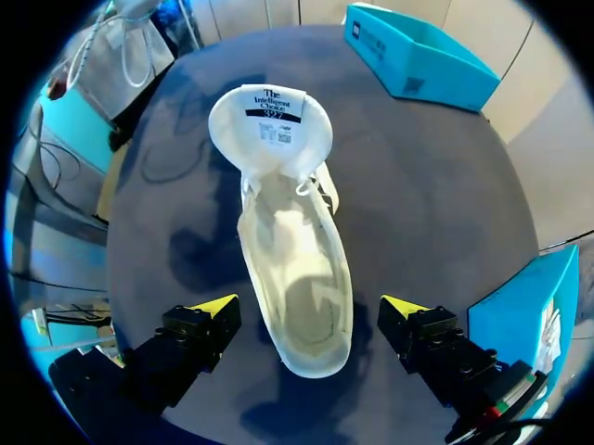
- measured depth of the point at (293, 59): 353 mm
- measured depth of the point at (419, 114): 296 mm
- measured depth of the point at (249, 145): 119 mm
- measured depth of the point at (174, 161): 279 mm
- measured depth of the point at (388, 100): 305 mm
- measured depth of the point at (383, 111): 295 mm
